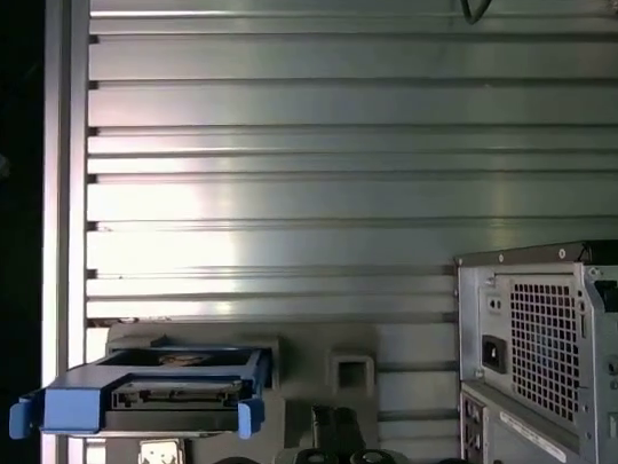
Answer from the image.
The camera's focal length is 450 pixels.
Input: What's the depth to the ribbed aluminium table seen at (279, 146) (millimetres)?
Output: around 383mm
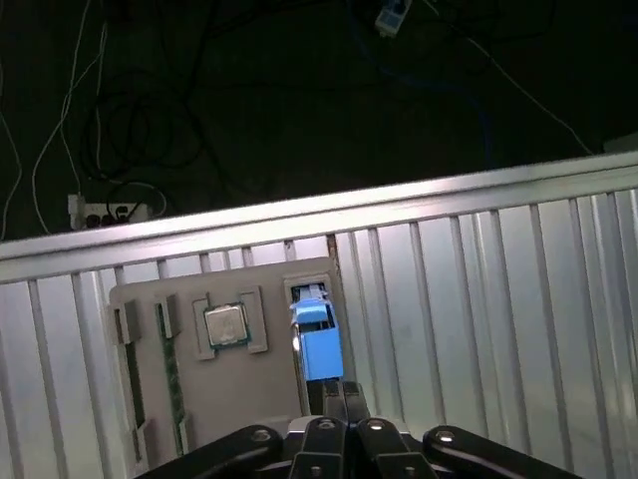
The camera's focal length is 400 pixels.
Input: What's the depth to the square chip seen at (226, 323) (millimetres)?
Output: around 348mm
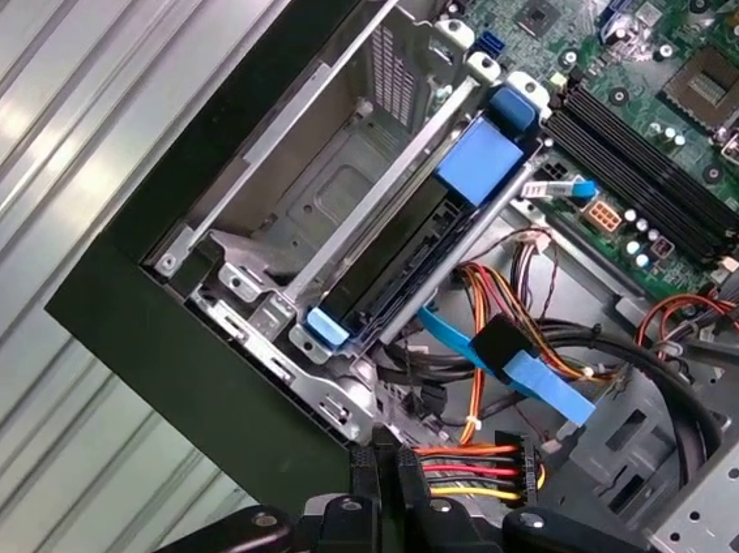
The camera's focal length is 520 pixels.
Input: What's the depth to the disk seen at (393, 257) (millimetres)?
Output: around 196mm
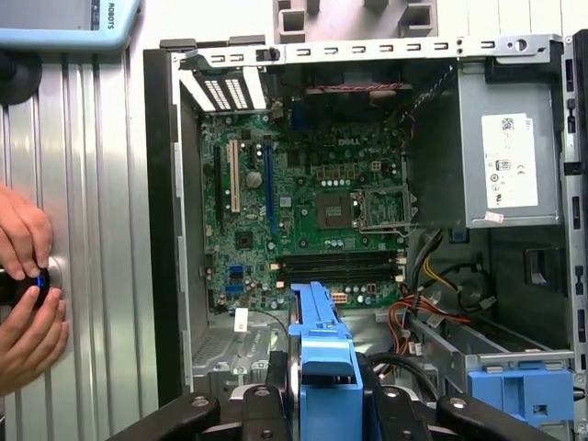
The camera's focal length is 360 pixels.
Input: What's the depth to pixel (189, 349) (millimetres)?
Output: around 292mm
